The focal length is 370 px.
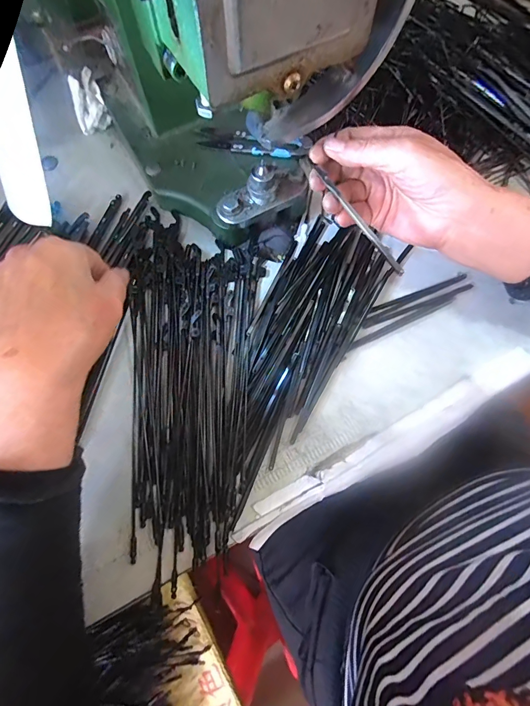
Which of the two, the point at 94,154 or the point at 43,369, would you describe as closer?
the point at 43,369

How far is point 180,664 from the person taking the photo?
0.41m

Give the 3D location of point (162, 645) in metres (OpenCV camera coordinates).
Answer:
(-0.116, 0.331, 0.417)

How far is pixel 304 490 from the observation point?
10.36 inches

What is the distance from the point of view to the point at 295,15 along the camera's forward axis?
15.4 cm

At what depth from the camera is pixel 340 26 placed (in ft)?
0.56

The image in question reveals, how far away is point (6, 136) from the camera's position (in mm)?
175

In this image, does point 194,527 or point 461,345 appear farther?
point 461,345

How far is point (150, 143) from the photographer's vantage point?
0.33 meters

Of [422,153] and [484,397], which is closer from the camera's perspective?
[422,153]

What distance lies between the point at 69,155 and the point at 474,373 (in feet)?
1.35

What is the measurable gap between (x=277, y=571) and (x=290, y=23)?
445 mm

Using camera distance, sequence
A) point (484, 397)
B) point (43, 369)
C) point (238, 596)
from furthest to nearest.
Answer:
point (238, 596) > point (484, 397) > point (43, 369)

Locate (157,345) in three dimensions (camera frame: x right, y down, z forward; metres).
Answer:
(-0.086, -0.006, 0.297)

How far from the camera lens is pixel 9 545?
0.17 m

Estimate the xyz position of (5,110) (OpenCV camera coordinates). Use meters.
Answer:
(-0.122, -0.114, 0.173)

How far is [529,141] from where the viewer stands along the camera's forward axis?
0.34 metres

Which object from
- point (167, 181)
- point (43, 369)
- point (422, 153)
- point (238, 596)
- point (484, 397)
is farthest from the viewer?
point (238, 596)

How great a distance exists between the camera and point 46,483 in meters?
0.19

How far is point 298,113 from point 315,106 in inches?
0.45

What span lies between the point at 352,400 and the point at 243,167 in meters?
0.22

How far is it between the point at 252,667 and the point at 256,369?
681 mm

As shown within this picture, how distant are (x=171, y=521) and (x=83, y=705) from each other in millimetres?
98
